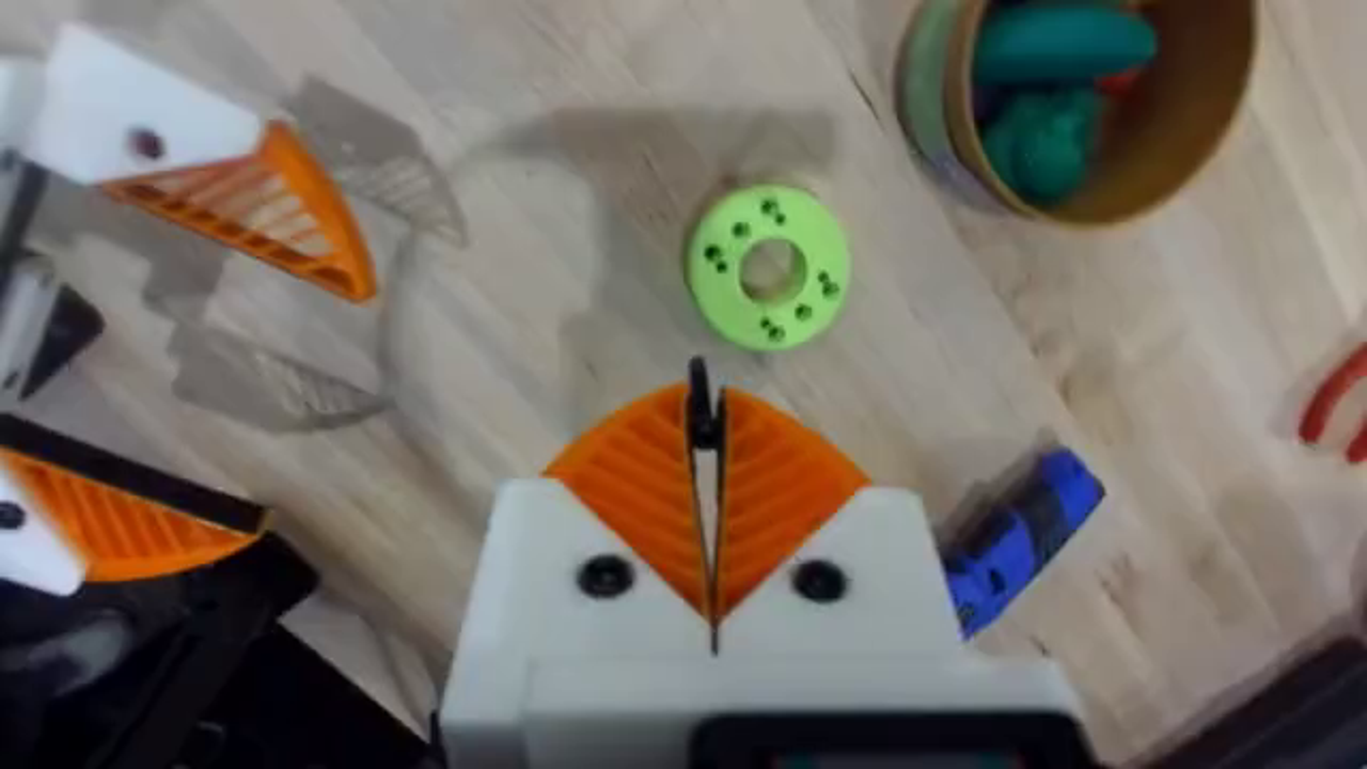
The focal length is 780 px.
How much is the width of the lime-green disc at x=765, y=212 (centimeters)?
approximately 8.9 centimeters
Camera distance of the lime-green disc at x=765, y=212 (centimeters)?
approximately 41.8 centimeters
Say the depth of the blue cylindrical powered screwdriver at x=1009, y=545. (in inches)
approximately 18.9 inches
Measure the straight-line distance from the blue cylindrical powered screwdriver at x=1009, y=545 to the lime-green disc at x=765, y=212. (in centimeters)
approximately 25.5 centimeters
